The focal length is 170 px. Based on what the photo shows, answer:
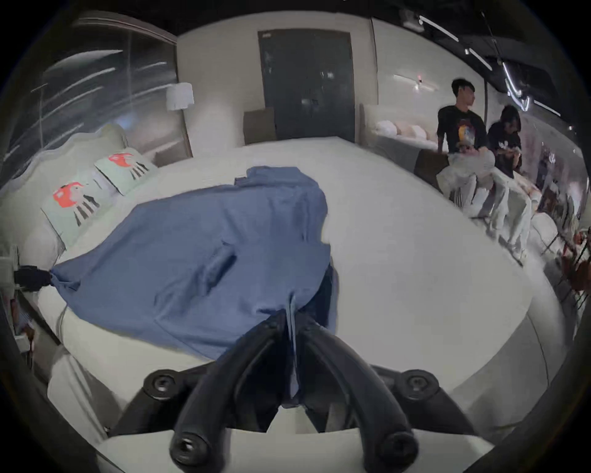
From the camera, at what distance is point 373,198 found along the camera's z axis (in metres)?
0.366

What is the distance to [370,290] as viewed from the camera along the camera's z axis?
19.0 cm

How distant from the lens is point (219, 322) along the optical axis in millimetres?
154

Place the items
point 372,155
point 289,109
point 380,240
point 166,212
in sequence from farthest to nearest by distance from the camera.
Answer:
point 289,109
point 372,155
point 166,212
point 380,240

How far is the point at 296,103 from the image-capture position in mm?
2207

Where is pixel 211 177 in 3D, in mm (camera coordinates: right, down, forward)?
(-317, -228, 589)

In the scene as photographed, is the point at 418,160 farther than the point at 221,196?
Yes

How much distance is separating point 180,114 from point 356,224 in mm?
3165

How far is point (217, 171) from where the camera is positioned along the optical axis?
0.653m

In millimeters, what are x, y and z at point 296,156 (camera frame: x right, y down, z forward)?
(4, -354, 716)

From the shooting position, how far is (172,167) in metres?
1.033

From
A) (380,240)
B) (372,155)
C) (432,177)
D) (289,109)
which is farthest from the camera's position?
(289,109)

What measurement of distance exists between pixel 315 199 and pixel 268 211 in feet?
0.337

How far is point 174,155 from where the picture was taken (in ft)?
6.293

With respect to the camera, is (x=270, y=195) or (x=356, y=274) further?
(x=270, y=195)

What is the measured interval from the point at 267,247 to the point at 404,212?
28.2 cm

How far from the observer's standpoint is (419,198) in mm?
369

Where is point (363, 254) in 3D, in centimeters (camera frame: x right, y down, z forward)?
(9.7, 2.5, 23.6)

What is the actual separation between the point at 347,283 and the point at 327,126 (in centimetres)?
297.8

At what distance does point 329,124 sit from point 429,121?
1955 mm

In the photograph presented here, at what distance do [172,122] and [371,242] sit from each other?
297.1 cm

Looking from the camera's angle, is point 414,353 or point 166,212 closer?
point 414,353

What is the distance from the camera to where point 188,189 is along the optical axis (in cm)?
51.2
